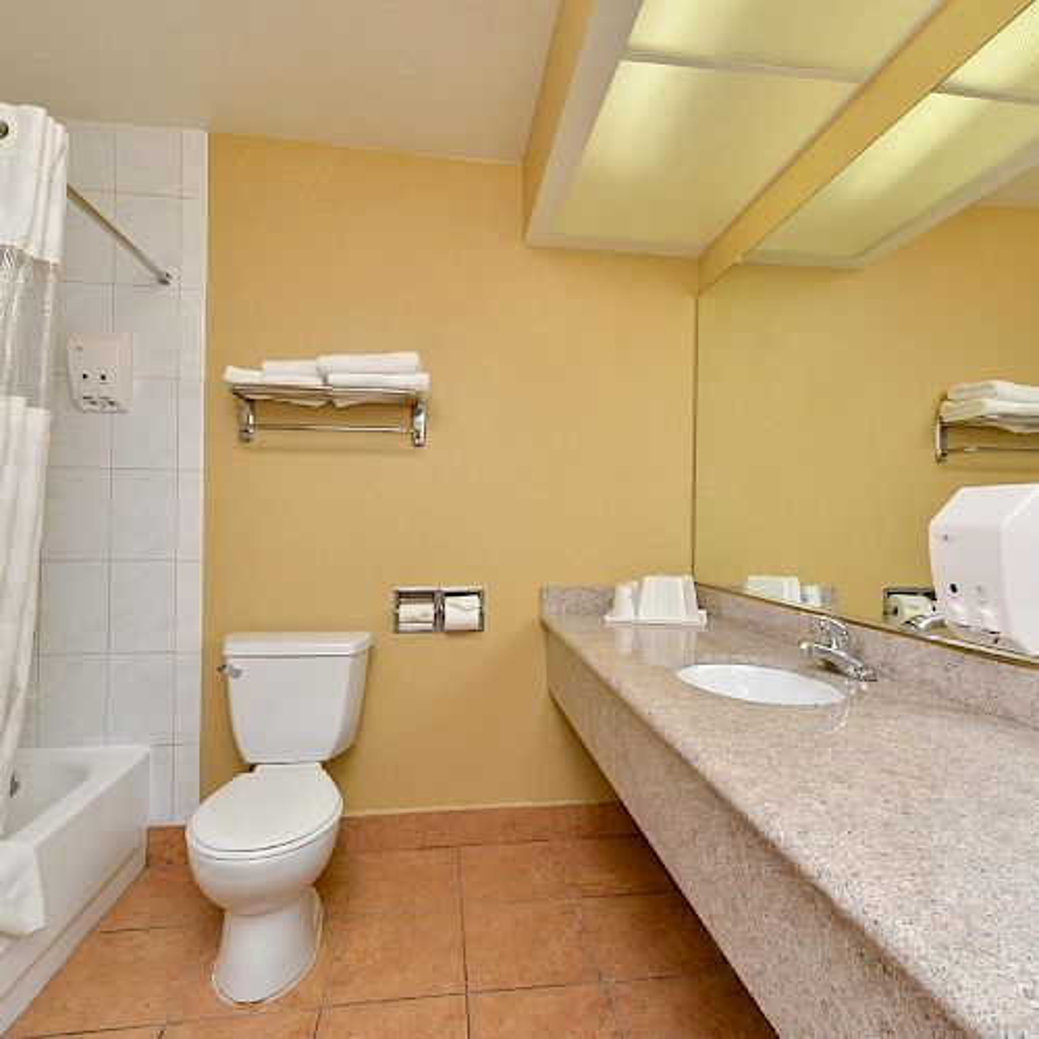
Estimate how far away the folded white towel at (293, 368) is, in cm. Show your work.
Edge pixels: (261, 367), (318, 367)
Physical size ≈ 16.7 cm
Size in the image = 318 - 261 = 57 px
Focal length ≈ 610 px
Depth = focal length × physical size / size in the image = 610 × 16.7 / 57 = 178.7 cm
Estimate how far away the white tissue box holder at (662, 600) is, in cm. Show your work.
Edge pixels: (605, 614), (707, 618)
Physical size ≈ 31.8 cm
Size in the image = √((707 - 605)² + (618 - 614)²) = 102 px
Depth = focal length × physical size / size in the image = 610 × 31.8 / 102 = 190.2 cm
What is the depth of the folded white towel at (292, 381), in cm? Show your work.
Edge pixels: (262, 379), (323, 383)
Physical size ≈ 18.1 cm
Size in the image = √((323 - 262)² + (383 - 379)²) = 61 px
Depth = focal length × physical size / size in the image = 610 × 18.1 / 61 = 181.0 cm
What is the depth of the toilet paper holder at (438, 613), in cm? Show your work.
Edge pixels: (392, 610), (484, 610)
Physical size ≈ 30.4 cm
Size in the image = 484 - 392 = 92 px
Depth = focal length × physical size / size in the image = 610 × 30.4 / 92 = 201.6 cm
